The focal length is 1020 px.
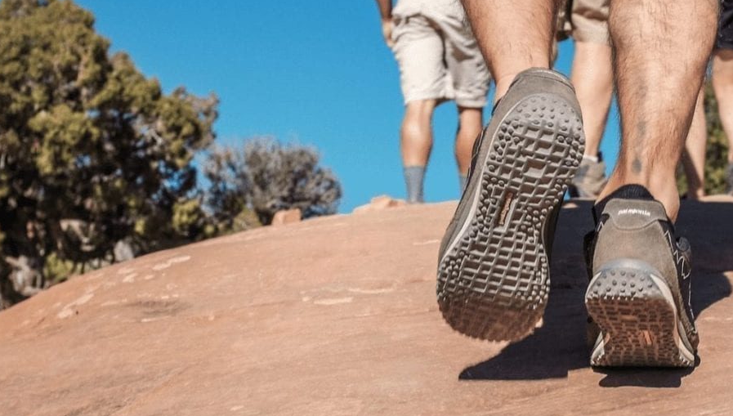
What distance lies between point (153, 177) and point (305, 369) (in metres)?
16.4

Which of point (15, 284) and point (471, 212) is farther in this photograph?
point (15, 284)

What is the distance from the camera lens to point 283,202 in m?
22.6

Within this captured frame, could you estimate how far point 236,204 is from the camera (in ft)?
65.2

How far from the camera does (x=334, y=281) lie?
2.84m

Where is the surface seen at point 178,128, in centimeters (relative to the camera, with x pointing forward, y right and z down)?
(1803, -318, -138)

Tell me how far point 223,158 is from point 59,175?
5.72 metres

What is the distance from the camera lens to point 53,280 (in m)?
15.5

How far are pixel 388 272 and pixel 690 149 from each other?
2.77 metres

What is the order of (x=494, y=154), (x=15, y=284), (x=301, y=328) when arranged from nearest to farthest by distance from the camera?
(x=494, y=154)
(x=301, y=328)
(x=15, y=284)

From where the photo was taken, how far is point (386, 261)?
3.00 m

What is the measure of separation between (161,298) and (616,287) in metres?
1.88

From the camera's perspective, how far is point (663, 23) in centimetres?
166

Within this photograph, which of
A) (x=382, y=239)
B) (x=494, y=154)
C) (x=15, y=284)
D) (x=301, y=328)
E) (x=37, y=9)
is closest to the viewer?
(x=494, y=154)

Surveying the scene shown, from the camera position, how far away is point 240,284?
301 centimetres

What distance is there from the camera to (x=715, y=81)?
5.60 metres

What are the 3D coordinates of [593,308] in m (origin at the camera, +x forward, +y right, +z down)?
(1.44, 0.32, 0.14)

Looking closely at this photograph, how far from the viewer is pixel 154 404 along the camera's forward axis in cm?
195

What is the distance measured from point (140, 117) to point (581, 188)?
13.9 m

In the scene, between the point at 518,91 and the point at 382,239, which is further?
the point at 382,239

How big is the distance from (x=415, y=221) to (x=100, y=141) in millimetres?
14101

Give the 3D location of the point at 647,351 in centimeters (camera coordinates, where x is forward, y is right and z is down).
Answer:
(155, 43, 22)

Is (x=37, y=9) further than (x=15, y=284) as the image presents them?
Yes
